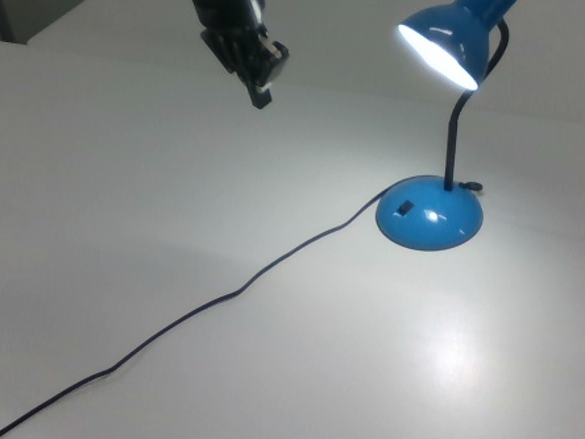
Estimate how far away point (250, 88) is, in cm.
91.5
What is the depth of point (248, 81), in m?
0.904
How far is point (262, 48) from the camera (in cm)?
85.2
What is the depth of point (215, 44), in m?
0.917
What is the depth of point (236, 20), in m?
0.828
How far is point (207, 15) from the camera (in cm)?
83.0
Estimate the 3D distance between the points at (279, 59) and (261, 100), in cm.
8.3
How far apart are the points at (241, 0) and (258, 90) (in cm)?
12.9
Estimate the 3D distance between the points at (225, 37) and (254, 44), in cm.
4.6
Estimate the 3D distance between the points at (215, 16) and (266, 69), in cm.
8.1
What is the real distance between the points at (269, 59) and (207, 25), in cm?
7.4
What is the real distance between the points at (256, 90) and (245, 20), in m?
0.110
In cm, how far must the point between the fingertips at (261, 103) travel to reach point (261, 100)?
1.8
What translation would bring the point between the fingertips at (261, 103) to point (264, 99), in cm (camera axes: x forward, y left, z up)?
-1.9, -0.3, 0.4
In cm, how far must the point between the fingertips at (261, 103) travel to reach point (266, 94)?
2.2
